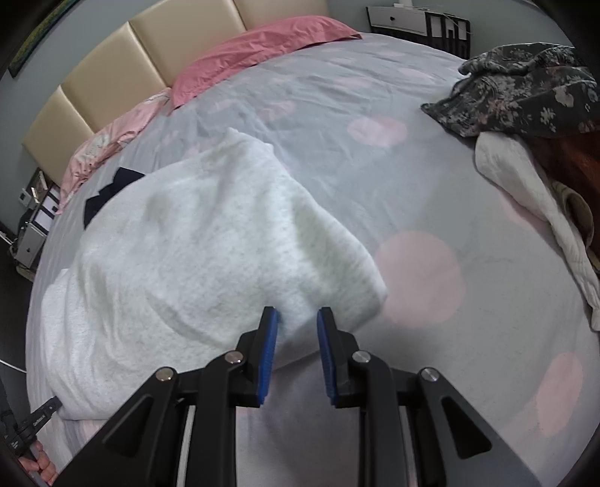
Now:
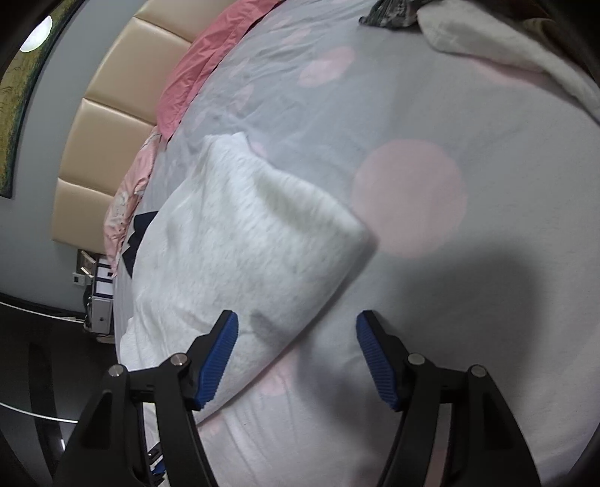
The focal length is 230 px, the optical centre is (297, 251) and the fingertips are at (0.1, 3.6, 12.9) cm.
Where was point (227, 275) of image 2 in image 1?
[239, 287]
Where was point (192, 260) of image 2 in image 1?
[194, 253]
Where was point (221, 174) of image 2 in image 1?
[259, 180]
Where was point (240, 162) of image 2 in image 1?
[281, 179]
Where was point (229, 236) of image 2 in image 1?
[256, 250]
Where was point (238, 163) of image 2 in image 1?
[280, 179]
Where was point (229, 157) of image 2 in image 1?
[271, 168]
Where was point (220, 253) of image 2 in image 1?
[238, 261]
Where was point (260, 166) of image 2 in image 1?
[304, 194]
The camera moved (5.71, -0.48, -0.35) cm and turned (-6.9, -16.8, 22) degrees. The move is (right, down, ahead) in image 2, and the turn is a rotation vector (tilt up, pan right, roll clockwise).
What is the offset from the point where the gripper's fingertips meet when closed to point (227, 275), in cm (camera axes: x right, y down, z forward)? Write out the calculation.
Same point in image 1: (239, 287)
Lens distortion: small
Corrected for the turn = (239, 287) rotated by (6.9, 16.8, -22) degrees = (318, 265)
Parallax in x = 318 - 227 = 91 px
Pixels from centre = 318 - 297 = 21 px
Depth = (focal length * move right - pixels from centre * move ahead) / parallax = (230 * 5.71 - 21 * (-0.35)) / 91 = (1313.3 - (-7.35)) / 91 = 1320.65 / 91 = 14.5 cm
Right of the camera ≈ -4.6 cm
Down from the camera ≈ 1.6 cm
From the fingertips = (right, down, depth) - fingertips = (-4.6, 1.6, 14.5) - (0.1, 3.6, 12.9) = (-4.7, -2.0, 1.6) cm
If I closed now, would that point be between the fingertips? no
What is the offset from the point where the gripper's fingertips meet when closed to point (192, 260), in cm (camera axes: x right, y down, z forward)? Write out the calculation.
Same point in image 1: (194, 253)
Lens distortion: small
Corrected for the turn = (194, 253) rotated by (6.9, 16.8, -22) degrees = (269, 250)
Parallax in x = 269 - 192 = 77 px
Pixels from centre = 269 - 297 = -28 px
Depth = (focal length * move right - pixels from centre * move ahead) / parallax = (230 * 5.71 - (-28) * (-0.35)) / 77 = (1313.3 - 9.8) / 77 = 1303.5 / 77 = 16.9 cm
Right of the camera ≈ -8.3 cm
Down from the camera ≈ 0.7 cm
From the fingertips = (right, down, depth) - fingertips = (-8.3, 0.7, 16.9) - (0.1, 3.6, 12.9) = (-8.4, -2.9, 4.0) cm
If I closed now, would that point be between the fingertips? no
